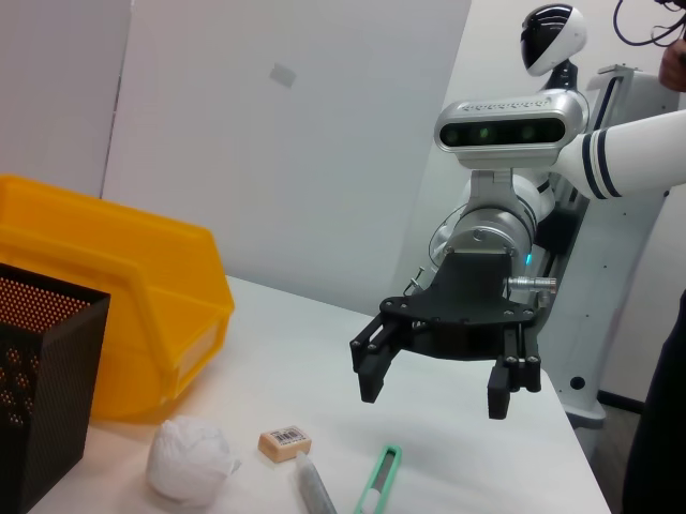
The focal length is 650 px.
Operator: Compared with panning right, does panning the camera left carry less or more chance of the yellow bin at (158,265) blocking the middle of the view?
Robot: More
Operator: If you stood beside the camera facing the same way as the lens, which side is the yellow bin at (158,265) on, right or left?
Robot: Left
